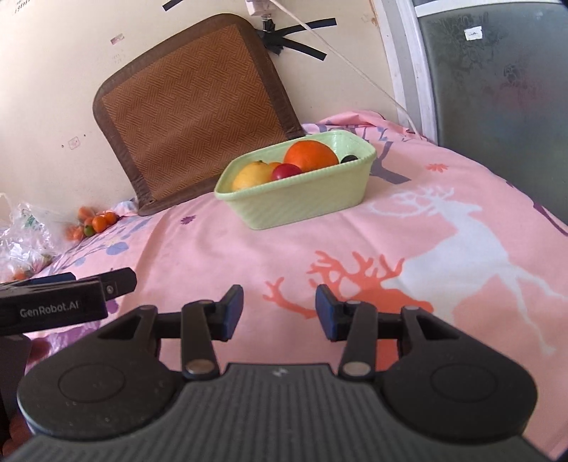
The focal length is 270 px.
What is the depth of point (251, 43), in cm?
41.4
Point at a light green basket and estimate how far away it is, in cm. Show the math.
Location: (328, 189)
Endpoints: (223, 200), (374, 159)
Apparent size = √((374 − 223)² + (200 − 159)²) = 156 px
Actual size ≈ 14.7 cm
Distance from the camera = focal length × actual size / apparent size = 270 × 14.7 / 156 = 25.4 cm
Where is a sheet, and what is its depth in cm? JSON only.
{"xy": [440, 236], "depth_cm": 18.6}
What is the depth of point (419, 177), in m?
0.274
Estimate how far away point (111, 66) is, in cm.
40.0
